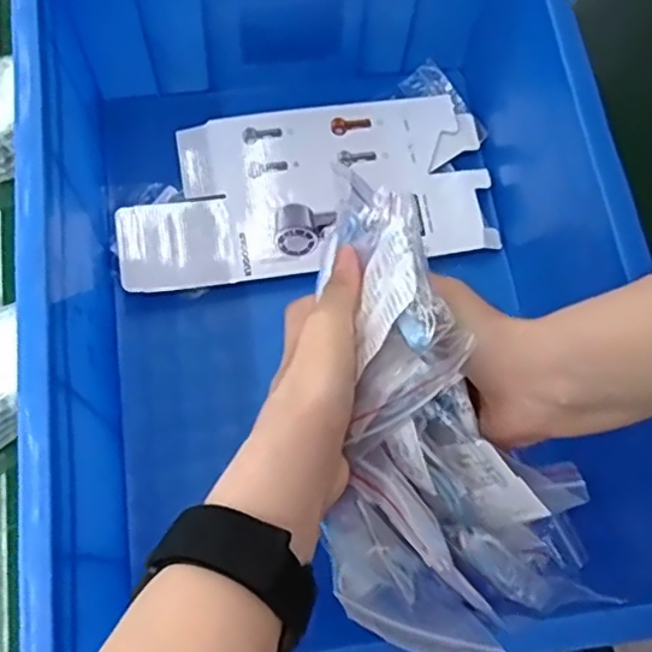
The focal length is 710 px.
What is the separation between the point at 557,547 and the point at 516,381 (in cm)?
21.7

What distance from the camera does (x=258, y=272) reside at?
21.15 inches

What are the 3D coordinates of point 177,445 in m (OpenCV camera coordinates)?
(-0.107, 0.086, 0.503)

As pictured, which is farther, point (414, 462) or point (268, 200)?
point (268, 200)

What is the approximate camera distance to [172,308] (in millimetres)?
529

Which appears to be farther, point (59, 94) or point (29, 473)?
point (59, 94)

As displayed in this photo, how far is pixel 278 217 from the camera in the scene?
553mm

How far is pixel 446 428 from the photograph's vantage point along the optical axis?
0.31 m

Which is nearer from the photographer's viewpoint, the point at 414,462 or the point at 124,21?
the point at 414,462

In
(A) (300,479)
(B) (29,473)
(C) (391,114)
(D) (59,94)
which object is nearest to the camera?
(A) (300,479)

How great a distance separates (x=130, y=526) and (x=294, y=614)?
25.8 cm

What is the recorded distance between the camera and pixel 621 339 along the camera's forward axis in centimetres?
27.8

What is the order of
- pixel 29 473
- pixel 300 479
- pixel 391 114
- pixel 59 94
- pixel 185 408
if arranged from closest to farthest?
1. pixel 300 479
2. pixel 29 473
3. pixel 59 94
4. pixel 185 408
5. pixel 391 114

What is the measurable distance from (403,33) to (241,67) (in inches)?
5.27

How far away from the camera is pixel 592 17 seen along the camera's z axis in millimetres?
1771

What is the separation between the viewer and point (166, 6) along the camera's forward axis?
52.7 cm

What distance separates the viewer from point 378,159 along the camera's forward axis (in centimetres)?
57.0

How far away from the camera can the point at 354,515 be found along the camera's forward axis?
31.5 centimetres

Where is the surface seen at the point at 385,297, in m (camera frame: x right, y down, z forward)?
(0.025, -0.012, 0.305)

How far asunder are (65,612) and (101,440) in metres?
0.13

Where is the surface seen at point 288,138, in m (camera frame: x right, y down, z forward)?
(-0.030, -0.148, 0.571)

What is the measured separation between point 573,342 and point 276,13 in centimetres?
37.7

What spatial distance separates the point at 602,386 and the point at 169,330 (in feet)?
1.09
